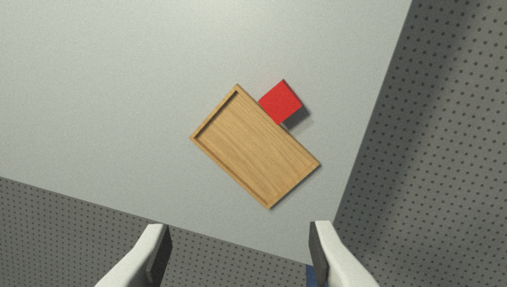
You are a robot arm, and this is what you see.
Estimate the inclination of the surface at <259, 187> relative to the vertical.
90 degrees
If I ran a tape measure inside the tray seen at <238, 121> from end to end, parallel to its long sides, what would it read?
15.4 cm
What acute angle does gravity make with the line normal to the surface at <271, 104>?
0 degrees
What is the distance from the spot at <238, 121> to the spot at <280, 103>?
8.0 cm
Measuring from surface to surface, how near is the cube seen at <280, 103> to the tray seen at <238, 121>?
0.4 cm
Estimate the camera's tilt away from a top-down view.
19 degrees
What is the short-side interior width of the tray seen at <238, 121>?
9.9 cm
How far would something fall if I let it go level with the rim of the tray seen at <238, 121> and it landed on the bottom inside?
1.0 cm
